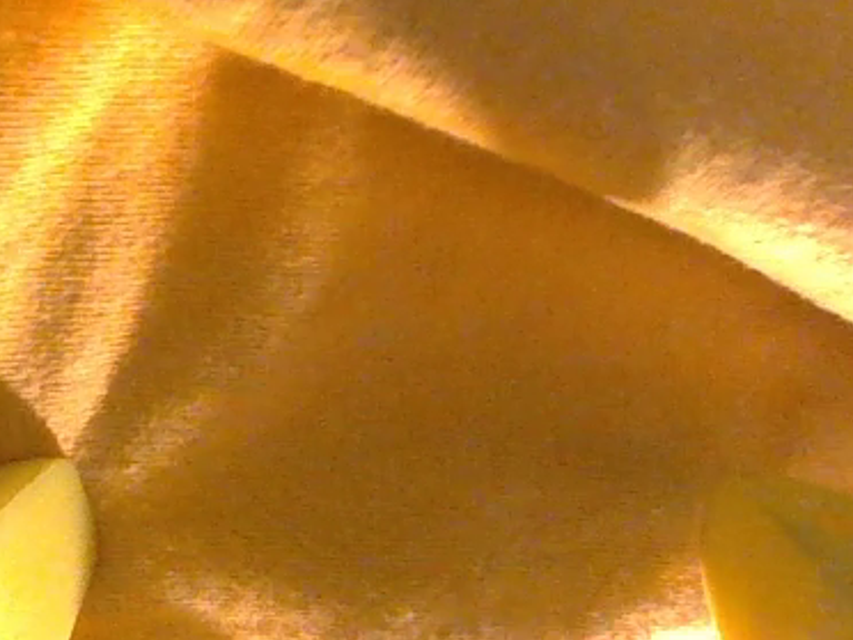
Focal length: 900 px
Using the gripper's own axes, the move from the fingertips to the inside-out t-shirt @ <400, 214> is 0.0 inches right, 1.1 inches up and 0.6 inches forward.
